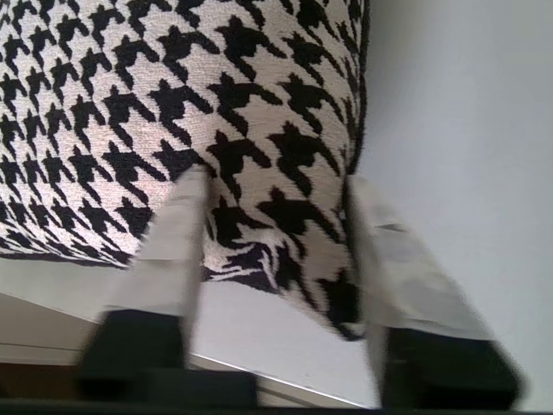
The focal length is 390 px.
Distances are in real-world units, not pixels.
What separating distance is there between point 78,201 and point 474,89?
0.20 m

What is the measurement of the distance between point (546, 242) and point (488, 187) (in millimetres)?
32

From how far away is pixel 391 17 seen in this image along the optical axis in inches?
9.54

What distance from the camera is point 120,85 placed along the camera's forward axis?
0.14 meters

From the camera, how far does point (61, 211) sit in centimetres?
16.1

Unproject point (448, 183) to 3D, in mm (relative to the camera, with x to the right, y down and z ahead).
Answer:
(82, -12, 194)

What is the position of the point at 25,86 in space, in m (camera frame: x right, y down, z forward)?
(-0.118, -0.057, 0.171)

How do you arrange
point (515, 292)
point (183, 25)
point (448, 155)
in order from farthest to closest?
point (448, 155)
point (515, 292)
point (183, 25)

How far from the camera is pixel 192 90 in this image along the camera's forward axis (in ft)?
0.43

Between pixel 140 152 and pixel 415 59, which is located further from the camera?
pixel 415 59

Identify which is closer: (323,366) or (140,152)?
(140,152)

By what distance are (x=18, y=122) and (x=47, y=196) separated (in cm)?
4.2

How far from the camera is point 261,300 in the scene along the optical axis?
0.701ft

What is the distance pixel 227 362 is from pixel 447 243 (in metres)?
0.13

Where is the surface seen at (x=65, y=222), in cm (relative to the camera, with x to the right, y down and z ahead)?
(-9.3, 0.7, 16.2)

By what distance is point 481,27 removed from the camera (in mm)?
215

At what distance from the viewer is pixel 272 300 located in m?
0.21

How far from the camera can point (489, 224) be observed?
0.18 metres

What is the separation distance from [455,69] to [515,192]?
2.96 inches

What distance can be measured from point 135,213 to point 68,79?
7.0 centimetres

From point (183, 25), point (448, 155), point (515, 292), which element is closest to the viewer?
point (183, 25)

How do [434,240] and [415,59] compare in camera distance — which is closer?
[434,240]

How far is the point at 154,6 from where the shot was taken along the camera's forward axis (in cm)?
14.3
